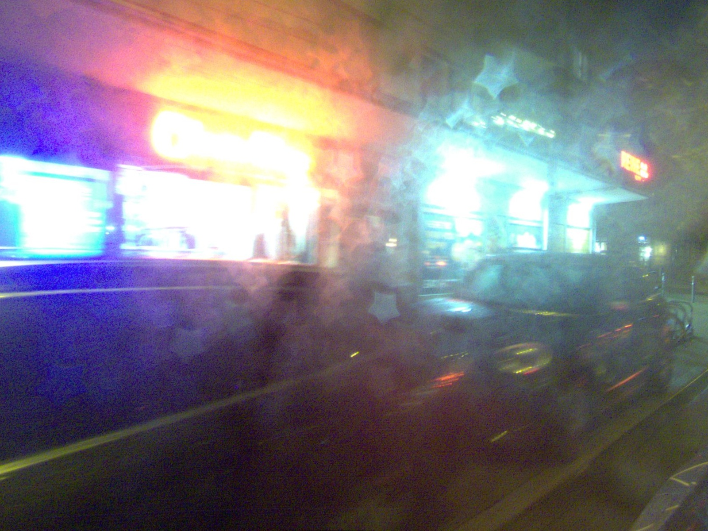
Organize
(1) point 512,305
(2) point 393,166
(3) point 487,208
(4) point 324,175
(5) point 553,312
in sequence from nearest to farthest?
(5) point 553,312 < (1) point 512,305 < (4) point 324,175 < (2) point 393,166 < (3) point 487,208

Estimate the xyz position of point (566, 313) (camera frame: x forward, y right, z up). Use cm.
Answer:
(398, 187, -41)

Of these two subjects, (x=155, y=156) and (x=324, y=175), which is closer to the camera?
(x=155, y=156)

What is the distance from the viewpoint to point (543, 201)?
1472cm

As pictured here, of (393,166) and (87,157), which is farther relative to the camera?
(393,166)

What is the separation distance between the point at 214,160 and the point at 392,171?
14.0 ft

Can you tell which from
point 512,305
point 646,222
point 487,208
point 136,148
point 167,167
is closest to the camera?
point 512,305

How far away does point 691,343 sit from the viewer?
26.8 feet

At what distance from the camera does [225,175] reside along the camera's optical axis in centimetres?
750

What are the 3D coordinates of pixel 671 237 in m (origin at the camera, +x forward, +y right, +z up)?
(39.81, 27.65, 2.38)

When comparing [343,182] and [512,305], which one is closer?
[512,305]

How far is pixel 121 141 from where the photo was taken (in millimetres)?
5959

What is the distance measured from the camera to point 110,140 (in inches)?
232

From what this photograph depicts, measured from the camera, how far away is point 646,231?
133 feet

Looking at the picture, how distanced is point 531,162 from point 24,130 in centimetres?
1025

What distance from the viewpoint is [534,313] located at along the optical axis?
4011 mm

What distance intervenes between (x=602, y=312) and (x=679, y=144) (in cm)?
4526

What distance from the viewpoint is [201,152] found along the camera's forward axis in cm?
666

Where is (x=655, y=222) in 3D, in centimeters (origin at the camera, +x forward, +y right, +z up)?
(3914, 2581, 358)

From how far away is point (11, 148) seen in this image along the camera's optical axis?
513cm

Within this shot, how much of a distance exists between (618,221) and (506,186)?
3454cm

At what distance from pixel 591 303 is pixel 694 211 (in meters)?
50.5

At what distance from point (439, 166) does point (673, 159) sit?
38027 millimetres
